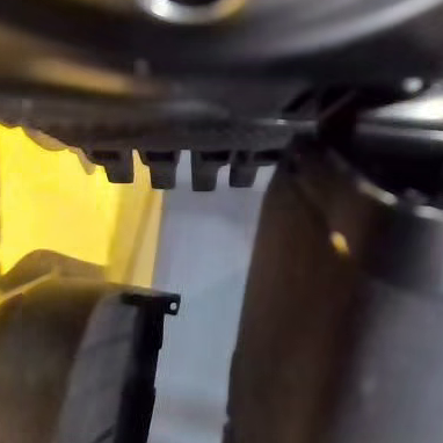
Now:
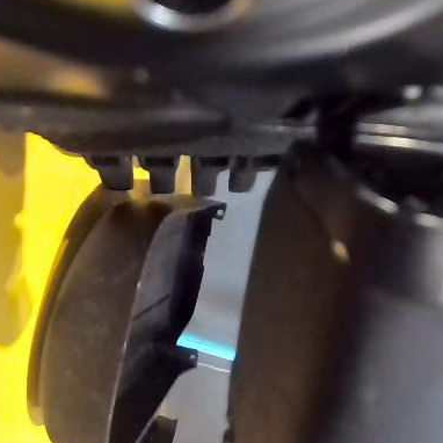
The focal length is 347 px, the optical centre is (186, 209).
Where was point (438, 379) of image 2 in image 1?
moved
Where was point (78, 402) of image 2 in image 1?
out of view
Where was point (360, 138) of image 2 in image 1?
moved
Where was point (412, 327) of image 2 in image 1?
moved
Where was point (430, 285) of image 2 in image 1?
moved
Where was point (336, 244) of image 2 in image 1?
on the gripper
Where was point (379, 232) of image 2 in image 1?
on the gripper
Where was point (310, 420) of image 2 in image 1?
on the gripper
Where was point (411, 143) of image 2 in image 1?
moved
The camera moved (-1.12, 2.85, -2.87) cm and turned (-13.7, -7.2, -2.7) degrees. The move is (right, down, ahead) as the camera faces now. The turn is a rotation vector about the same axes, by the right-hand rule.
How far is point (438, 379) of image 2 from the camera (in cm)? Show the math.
Match in image 1: it moved, so can't triangulate
Depth by eye: about 4.5 cm
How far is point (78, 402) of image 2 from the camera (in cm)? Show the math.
Match in image 1: out of view, so can't triangulate
Depth by eye: about 14.6 cm
